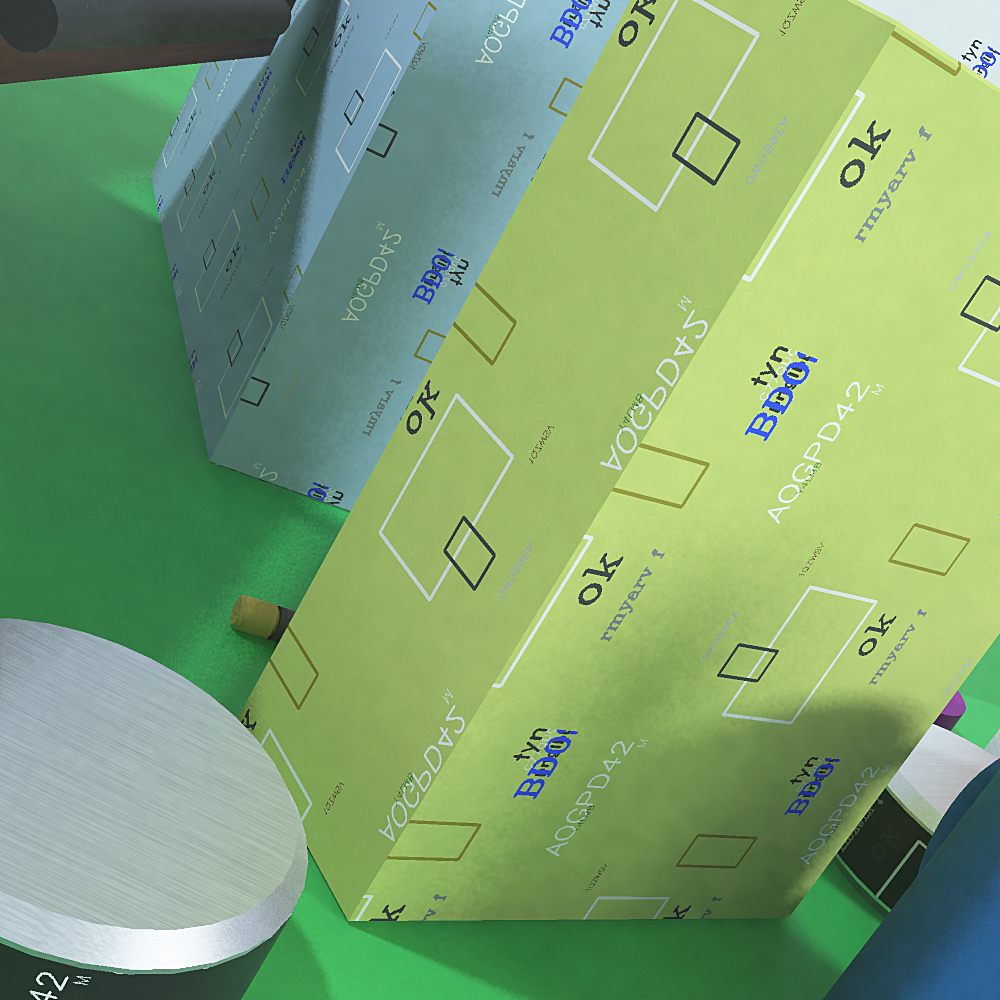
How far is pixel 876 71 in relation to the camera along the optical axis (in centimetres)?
24.9

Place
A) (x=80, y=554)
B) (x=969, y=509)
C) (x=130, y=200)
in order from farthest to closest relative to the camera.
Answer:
(x=130, y=200) > (x=80, y=554) > (x=969, y=509)

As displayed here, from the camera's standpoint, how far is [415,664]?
1.013 feet

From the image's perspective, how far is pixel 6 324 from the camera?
483 millimetres

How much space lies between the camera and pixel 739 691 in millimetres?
332

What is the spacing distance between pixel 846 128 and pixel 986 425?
0.093 meters

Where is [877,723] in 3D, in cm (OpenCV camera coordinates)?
(9.1, 5.4, 36.9)

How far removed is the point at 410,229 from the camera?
1.474ft

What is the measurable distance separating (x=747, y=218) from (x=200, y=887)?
5.65 inches

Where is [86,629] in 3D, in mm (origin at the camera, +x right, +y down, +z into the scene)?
(-96, 30, 356)

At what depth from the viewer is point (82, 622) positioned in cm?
35.8

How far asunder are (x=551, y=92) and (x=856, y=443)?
0.183 m

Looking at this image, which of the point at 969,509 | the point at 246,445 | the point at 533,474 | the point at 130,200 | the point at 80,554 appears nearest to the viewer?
the point at 533,474

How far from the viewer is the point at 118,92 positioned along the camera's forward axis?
0.821 meters

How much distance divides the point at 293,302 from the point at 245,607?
4.23 inches

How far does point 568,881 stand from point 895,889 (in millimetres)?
131

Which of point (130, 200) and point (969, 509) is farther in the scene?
point (130, 200)

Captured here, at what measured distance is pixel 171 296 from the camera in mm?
584

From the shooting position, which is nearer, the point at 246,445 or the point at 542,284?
the point at 542,284

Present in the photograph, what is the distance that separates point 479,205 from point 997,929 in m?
0.249

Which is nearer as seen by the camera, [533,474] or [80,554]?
[533,474]

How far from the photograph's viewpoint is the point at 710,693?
32.7 centimetres

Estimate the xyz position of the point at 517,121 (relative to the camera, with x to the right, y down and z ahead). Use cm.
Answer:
(0.5, -11.0, 44.2)
